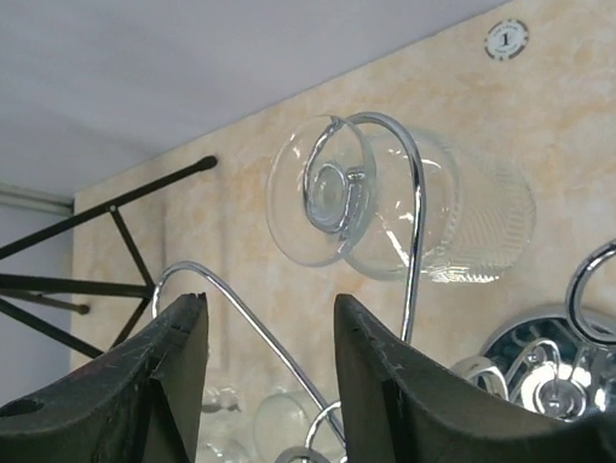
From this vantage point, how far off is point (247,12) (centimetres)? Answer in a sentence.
Point (247,12) has a depth from the camera of 50.7 cm.
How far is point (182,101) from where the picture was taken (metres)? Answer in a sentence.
Point (182,101) appears at a camera distance of 0.662 m.
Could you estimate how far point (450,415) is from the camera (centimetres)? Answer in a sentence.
The range from the camera to point (450,415) is 6.8 cm.
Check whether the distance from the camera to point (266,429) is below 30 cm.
No
